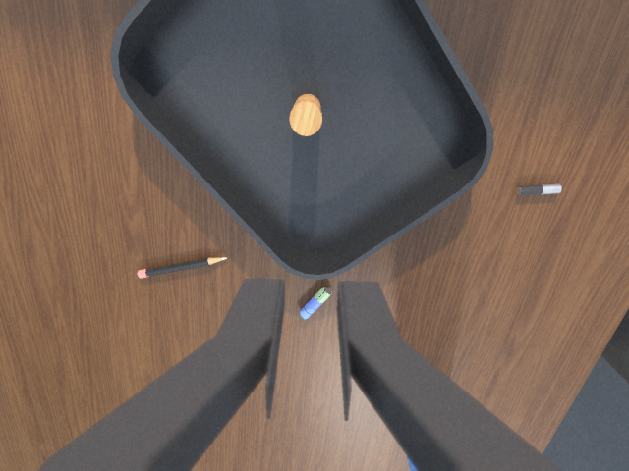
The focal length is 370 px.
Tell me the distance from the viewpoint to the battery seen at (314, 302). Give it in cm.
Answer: 46.2
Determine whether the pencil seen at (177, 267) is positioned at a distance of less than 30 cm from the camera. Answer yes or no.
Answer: No
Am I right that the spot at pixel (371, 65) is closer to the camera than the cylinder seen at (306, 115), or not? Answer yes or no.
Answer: No
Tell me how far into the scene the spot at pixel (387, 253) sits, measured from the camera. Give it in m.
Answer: 0.448
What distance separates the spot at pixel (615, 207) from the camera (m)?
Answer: 0.422
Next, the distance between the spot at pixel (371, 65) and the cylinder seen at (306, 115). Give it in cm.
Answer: 10.8
